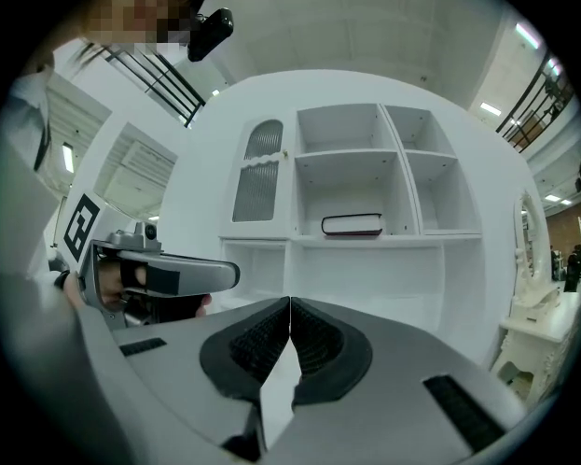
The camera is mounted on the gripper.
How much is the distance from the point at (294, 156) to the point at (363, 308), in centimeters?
71.5 cm
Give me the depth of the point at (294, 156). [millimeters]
506 mm
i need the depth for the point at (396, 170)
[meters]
0.425 m
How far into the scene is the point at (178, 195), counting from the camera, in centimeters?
118.3 cm
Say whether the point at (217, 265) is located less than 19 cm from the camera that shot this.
yes
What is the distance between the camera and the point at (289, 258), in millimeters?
444 mm
